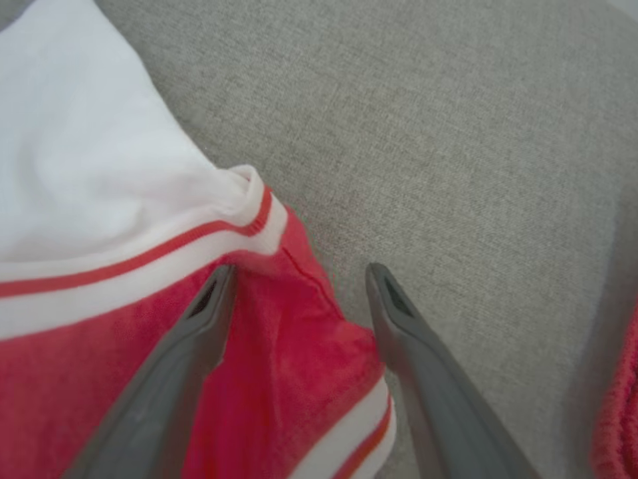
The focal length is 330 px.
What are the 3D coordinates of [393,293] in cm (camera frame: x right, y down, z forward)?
(2.1, 1.5, 9.3)

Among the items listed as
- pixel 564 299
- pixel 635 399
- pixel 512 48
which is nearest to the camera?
pixel 635 399

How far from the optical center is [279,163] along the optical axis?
0.111 meters

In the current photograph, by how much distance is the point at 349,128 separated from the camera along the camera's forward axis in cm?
11.9

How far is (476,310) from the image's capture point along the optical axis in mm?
112

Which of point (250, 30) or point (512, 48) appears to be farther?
point (512, 48)

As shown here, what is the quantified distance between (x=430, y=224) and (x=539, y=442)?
3.21 inches

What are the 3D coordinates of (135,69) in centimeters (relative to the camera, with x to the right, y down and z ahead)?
(-5.7, -5.3, 9.9)

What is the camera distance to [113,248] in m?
0.093

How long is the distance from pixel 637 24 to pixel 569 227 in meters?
0.150

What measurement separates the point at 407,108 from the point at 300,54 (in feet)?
0.150

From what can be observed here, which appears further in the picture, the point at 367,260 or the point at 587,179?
the point at 587,179

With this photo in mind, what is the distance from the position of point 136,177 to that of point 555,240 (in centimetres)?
14.6

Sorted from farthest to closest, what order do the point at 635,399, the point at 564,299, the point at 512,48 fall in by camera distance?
the point at 512,48 > the point at 564,299 > the point at 635,399

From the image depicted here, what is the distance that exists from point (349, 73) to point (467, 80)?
0.051 meters

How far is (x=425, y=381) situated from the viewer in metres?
0.068

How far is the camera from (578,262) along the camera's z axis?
0.123 metres

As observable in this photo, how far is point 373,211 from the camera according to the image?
0.372ft

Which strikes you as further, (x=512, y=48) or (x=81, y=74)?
(x=512, y=48)

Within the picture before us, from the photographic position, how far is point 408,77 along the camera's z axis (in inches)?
5.07

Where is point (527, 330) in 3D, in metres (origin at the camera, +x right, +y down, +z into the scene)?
(0.073, 0.032, 0.114)

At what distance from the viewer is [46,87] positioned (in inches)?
3.82
